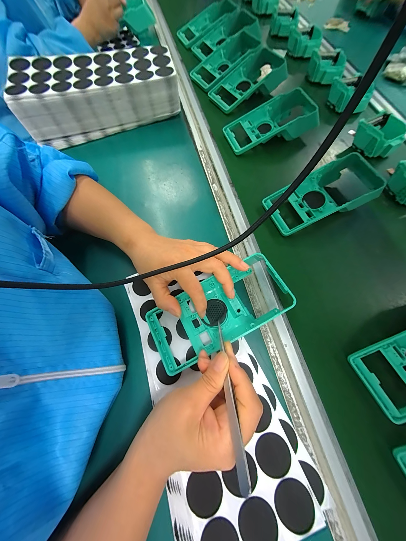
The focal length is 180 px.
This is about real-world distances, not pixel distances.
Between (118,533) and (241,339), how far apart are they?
18.3 cm

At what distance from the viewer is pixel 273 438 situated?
0.617ft

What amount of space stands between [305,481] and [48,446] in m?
0.244

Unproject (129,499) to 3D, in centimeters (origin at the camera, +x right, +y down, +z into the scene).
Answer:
(-5.9, 18.3, 14.3)

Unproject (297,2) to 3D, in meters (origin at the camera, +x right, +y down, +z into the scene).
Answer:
(0.334, -0.947, 0.634)

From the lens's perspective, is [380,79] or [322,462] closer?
[322,462]

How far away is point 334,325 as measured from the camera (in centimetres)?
26.3

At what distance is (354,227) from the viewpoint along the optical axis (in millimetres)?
320

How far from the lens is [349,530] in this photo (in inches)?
7.21

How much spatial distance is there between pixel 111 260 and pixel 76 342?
141 millimetres

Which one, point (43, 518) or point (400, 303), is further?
point (400, 303)

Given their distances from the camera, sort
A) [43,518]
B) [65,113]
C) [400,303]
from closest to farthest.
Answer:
[43,518] < [400,303] < [65,113]

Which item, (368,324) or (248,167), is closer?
(368,324)

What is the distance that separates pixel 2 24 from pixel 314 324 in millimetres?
795

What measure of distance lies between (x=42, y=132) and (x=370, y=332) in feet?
2.158

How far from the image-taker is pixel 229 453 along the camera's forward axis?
129mm

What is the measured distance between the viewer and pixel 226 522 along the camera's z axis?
0.546 ft

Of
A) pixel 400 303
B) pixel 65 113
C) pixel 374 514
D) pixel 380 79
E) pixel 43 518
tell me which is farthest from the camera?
pixel 380 79

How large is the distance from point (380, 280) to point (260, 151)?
0.330 metres

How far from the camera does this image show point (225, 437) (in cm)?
13.2

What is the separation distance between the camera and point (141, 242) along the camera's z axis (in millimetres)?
230

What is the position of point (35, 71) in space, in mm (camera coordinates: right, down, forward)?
(-318, -376, 340)

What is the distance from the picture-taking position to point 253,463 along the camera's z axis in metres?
0.182
